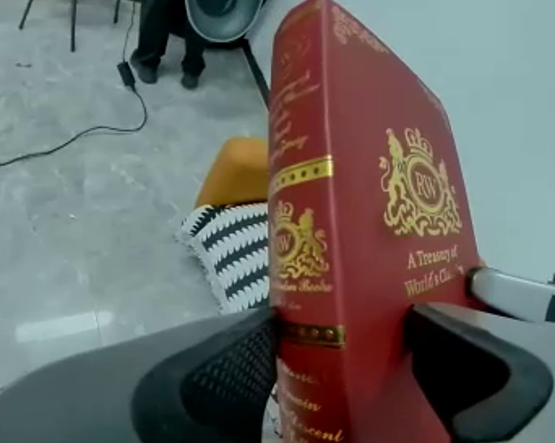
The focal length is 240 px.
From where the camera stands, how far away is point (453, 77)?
23.68 inches

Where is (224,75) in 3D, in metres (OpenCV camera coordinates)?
(-0.371, -0.905, 1.419)

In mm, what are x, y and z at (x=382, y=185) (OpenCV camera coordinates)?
(41, -14, 89)

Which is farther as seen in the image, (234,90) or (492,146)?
(234,90)

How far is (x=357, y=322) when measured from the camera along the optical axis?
7.7 centimetres

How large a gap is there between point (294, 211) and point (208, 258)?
577mm

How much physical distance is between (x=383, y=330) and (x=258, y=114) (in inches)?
59.32

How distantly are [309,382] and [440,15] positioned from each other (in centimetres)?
109.7

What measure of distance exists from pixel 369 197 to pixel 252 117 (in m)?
1.438

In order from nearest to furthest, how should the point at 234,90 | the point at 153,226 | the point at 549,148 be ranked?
the point at 549,148
the point at 153,226
the point at 234,90

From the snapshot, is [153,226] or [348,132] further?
[153,226]

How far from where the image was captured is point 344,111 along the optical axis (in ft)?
0.267

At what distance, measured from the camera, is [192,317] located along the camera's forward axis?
0.812 m

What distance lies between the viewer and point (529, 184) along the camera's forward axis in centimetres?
48.1

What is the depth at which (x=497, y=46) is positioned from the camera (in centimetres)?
45.4

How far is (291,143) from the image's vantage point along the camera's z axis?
0.086 m

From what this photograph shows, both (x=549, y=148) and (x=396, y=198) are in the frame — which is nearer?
(x=396, y=198)

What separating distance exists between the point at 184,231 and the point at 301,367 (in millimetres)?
642

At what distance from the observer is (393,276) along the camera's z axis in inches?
3.53

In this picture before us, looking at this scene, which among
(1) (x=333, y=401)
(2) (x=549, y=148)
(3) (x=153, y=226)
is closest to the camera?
(1) (x=333, y=401)

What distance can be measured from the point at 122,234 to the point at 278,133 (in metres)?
0.909

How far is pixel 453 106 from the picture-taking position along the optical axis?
2.058 feet

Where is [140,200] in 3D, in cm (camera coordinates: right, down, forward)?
(-51.1, -6.8, 89.8)
